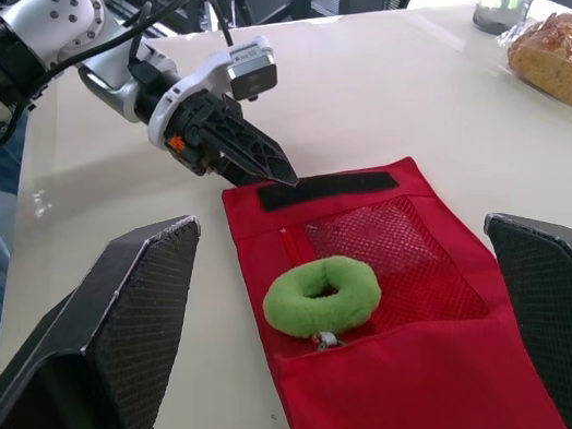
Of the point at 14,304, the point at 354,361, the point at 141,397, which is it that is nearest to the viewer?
the point at 141,397

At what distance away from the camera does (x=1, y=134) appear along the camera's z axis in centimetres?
38.5

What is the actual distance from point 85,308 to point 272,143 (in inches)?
10.48

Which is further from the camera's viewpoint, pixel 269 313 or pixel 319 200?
pixel 319 200

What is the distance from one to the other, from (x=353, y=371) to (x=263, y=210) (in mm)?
165

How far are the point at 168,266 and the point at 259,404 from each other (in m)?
0.189

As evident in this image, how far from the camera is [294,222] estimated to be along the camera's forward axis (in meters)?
0.344

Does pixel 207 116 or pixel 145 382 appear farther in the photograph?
pixel 207 116

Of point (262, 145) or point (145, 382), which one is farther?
point (262, 145)

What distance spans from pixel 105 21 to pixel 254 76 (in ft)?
0.419

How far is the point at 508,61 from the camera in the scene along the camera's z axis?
58.4 cm

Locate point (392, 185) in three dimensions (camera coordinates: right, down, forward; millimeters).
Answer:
(94, -26, 371)

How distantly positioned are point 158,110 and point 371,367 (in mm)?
237

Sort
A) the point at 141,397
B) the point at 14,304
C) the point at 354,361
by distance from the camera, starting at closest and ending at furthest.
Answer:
the point at 141,397 < the point at 354,361 < the point at 14,304

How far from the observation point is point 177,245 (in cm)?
9.0

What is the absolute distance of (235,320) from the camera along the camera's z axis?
284 millimetres

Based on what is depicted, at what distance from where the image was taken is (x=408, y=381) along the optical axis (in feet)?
0.731

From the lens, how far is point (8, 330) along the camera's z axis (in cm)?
29.1

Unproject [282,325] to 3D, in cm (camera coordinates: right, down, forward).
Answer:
(-0.2, 7.0, 26.7)

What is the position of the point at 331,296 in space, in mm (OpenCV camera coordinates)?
(29, 53, 275)

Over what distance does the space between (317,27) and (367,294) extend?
539 millimetres

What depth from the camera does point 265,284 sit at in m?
0.301

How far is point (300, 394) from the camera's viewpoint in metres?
0.221
